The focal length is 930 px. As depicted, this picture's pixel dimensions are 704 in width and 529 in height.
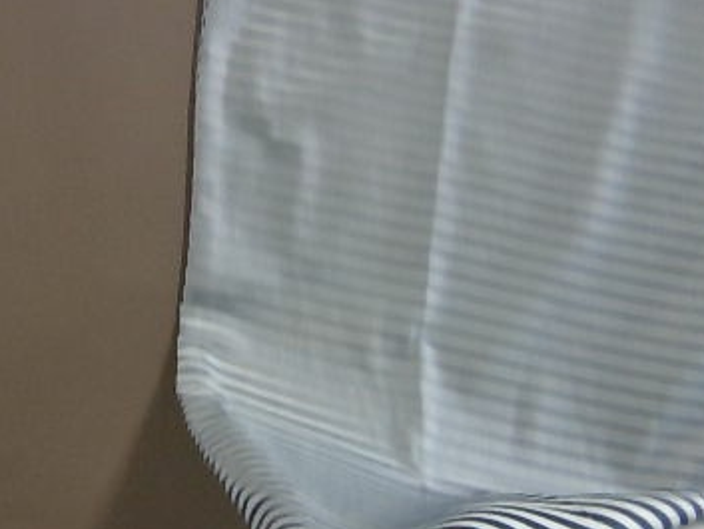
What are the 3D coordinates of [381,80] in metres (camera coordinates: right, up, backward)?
(0.010, 0.065, -0.330)

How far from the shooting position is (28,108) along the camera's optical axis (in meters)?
0.312

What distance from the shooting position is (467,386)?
33.2 cm

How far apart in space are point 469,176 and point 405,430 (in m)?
0.091

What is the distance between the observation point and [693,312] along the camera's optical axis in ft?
1.121

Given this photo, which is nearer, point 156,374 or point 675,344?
point 156,374

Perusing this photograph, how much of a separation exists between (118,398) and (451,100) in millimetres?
157

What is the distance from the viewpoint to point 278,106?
0.325 m

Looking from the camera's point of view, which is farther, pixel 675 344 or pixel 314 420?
pixel 675 344

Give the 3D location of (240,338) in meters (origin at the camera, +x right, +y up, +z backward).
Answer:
(-0.039, -0.026, -0.323)

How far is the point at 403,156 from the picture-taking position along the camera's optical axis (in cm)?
33.1

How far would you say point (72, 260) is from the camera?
0.314 meters

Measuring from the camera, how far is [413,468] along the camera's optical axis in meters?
0.324

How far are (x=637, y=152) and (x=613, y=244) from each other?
1.33 inches

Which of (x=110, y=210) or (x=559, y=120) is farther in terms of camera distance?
(x=559, y=120)

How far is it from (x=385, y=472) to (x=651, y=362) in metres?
0.103

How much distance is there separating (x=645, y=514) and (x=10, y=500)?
0.660 feet

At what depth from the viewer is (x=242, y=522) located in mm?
321

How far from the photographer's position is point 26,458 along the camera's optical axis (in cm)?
31.0

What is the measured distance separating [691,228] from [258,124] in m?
0.157

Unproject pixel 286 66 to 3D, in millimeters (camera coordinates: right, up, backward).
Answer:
(-23, 70, -326)
